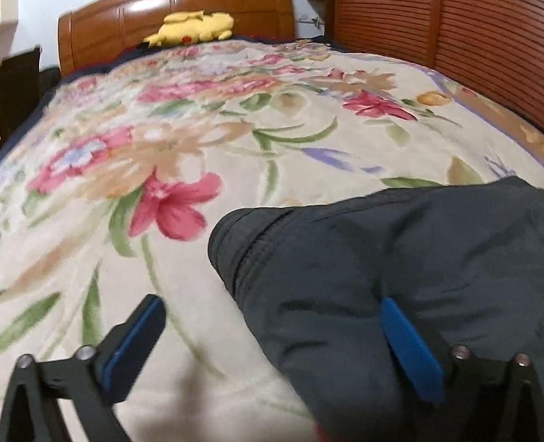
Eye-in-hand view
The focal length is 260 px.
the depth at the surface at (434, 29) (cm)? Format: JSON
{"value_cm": 58.8}
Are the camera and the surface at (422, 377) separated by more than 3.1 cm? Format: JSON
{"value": true}
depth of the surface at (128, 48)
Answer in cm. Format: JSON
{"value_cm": 101.7}
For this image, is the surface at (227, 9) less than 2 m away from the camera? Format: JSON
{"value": true}
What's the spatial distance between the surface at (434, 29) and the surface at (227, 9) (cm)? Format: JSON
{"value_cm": 114.5}
